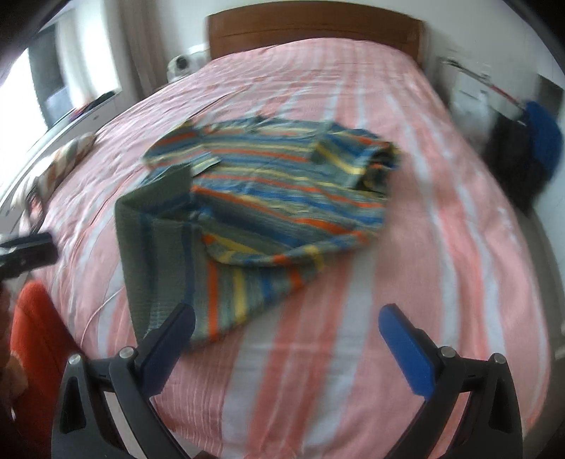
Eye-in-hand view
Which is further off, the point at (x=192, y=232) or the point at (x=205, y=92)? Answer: point at (x=205, y=92)
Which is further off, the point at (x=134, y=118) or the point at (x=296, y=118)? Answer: point at (x=134, y=118)
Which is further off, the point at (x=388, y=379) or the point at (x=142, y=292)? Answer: point at (x=142, y=292)
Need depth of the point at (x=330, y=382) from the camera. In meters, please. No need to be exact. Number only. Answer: 0.15
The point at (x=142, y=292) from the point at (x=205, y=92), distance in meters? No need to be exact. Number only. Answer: 0.79
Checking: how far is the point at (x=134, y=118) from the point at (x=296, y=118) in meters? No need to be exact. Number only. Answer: 0.66
